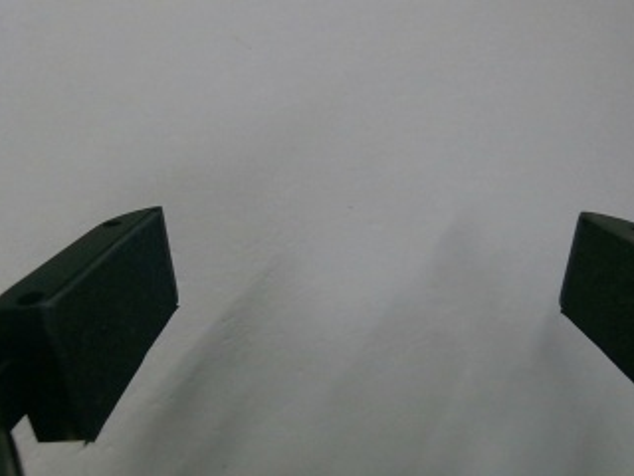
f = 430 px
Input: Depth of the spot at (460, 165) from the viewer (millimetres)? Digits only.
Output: 147
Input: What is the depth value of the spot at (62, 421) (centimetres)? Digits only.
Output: 6.7
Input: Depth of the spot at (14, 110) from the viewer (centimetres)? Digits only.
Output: 16.3
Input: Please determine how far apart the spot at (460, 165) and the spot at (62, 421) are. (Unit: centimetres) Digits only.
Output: 13.1
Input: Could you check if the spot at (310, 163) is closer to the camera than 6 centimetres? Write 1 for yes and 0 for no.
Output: 0
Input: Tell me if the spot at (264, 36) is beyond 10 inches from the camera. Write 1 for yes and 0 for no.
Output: 0
